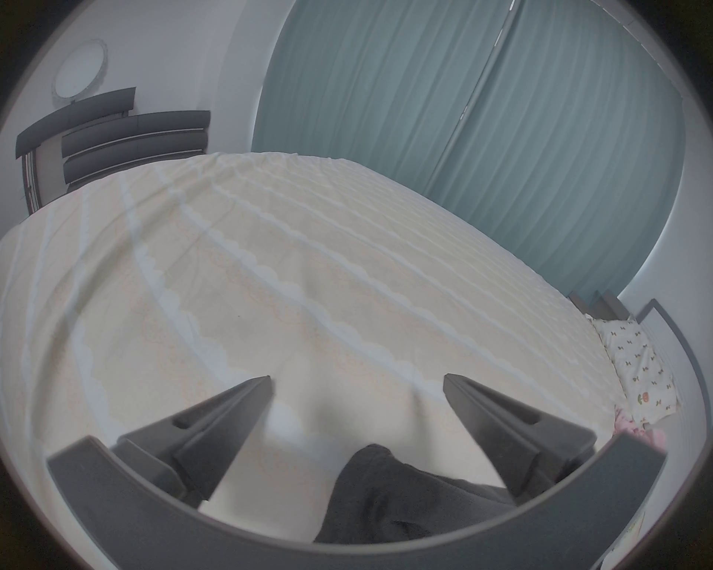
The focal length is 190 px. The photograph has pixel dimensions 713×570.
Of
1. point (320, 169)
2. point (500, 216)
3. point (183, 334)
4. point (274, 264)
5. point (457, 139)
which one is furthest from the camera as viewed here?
point (500, 216)

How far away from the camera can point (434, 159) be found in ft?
3.286

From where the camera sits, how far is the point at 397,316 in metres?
0.178

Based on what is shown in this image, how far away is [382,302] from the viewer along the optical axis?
186mm

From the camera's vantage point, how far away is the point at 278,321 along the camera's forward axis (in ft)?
0.430

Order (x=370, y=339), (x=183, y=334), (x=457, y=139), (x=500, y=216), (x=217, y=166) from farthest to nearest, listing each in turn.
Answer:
1. (x=500, y=216)
2. (x=457, y=139)
3. (x=217, y=166)
4. (x=370, y=339)
5. (x=183, y=334)

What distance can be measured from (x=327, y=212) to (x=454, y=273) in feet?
0.767

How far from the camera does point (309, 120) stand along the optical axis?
1206mm

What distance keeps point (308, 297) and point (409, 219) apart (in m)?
0.366

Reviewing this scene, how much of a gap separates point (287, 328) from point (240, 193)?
0.252 meters

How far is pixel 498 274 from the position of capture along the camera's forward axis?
0.409m

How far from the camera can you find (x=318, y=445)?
0.274ft

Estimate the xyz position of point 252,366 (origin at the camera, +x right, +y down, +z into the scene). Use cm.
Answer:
(-6.2, 4.9, 10.2)

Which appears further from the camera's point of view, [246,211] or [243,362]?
[246,211]

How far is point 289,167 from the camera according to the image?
0.459m

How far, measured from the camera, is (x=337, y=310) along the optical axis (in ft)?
0.520

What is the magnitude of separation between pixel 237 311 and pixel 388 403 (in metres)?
0.122

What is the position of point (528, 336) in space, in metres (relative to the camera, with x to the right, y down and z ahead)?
(0.285, 0.084, 0.247)

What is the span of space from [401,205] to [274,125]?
1.666 meters

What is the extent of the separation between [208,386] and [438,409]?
0.151 m

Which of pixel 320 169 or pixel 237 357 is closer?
pixel 237 357

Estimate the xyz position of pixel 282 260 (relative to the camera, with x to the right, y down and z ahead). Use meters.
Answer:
(-0.071, -0.024, 0.180)

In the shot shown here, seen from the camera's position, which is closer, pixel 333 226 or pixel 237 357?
pixel 237 357
